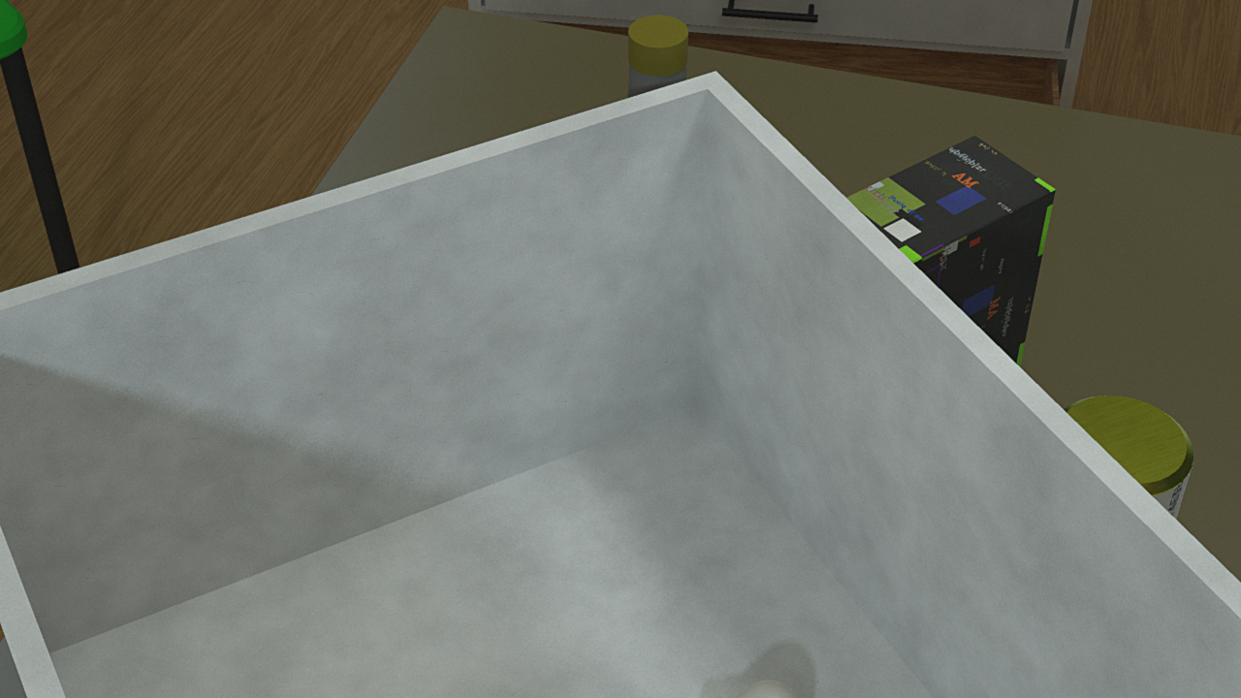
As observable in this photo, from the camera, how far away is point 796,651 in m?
0.905

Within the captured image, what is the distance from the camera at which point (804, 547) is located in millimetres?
956

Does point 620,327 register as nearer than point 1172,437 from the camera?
No

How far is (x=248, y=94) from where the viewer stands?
2756mm

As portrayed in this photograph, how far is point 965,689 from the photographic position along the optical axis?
0.851 m

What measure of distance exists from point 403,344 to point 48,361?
174 millimetres

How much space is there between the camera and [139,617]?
0.920m

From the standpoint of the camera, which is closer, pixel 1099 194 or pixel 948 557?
pixel 948 557

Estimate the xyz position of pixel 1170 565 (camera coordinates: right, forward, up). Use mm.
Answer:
(204, 671, -80)

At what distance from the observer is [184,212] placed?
8.341ft

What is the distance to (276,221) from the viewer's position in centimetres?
81.1

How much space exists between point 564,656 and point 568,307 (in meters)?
0.177

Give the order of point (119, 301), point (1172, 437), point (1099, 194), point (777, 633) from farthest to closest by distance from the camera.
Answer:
point (1099, 194) > point (777, 633) > point (1172, 437) > point (119, 301)

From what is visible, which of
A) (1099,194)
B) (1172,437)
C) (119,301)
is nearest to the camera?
(119,301)

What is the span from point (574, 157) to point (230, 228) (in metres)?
0.169

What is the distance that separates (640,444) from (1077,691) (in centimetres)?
32.3

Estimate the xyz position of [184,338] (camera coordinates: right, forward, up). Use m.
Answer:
(-0.198, 0.825, 0.005)

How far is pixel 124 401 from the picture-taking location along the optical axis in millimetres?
830

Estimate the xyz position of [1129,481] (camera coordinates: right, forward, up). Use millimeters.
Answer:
(195, 693, -51)

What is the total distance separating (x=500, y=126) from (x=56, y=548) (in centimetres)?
48.8

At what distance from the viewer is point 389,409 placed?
91.6 cm

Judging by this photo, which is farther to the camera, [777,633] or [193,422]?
[777,633]

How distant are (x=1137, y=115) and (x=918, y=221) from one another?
1.927 m
